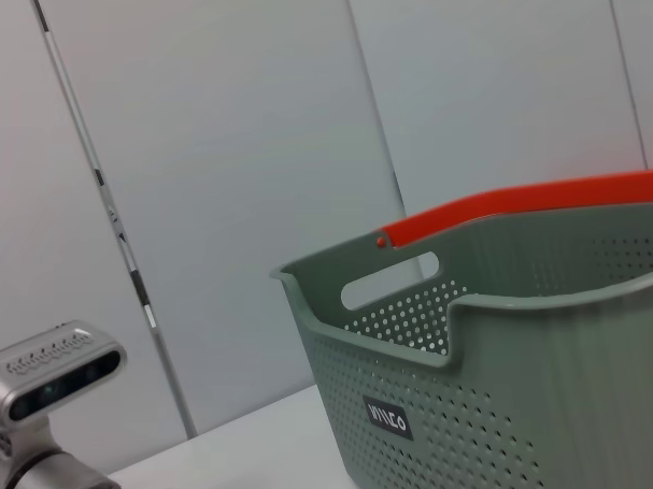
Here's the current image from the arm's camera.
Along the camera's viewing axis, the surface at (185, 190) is 77 centimetres out.
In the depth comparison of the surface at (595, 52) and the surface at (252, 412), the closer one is the surface at (595, 52).
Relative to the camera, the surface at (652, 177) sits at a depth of 49 centimetres.
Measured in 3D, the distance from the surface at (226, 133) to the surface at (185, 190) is 8 centimetres.
